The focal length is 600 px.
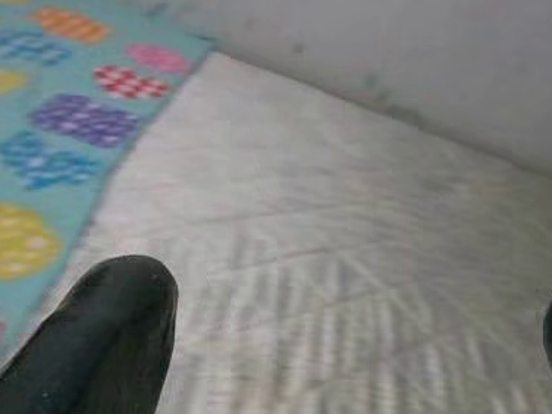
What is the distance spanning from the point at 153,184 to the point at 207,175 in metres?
0.096

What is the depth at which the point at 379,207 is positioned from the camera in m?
0.998

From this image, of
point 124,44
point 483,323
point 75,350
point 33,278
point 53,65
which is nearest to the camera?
point 75,350

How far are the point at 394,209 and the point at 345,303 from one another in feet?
1.028

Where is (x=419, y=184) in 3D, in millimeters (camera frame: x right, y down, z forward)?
(277, -43, 1140)

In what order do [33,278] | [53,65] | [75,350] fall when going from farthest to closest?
[53,65] → [33,278] → [75,350]

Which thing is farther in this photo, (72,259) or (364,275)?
(364,275)

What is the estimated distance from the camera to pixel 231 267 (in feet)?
2.404

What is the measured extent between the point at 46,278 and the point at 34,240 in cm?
6.2

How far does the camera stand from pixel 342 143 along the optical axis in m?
1.184

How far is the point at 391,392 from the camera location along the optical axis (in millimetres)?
629

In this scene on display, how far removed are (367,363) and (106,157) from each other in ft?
1.510

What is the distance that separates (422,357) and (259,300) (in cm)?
20.8

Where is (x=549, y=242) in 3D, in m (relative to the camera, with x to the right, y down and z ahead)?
(0.533, 0.069, 1.116)

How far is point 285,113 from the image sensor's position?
1216 millimetres

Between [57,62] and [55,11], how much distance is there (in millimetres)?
225

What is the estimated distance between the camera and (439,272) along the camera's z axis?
2.888ft

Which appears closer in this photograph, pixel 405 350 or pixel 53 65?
pixel 405 350

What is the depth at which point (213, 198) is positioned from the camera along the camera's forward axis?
2.810 ft

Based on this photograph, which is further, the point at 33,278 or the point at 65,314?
the point at 33,278

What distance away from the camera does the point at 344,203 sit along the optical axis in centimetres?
97.1

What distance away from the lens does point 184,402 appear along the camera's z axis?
0.543 meters

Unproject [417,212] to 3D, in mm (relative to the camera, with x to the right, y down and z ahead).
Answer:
(250, 9, 1034)
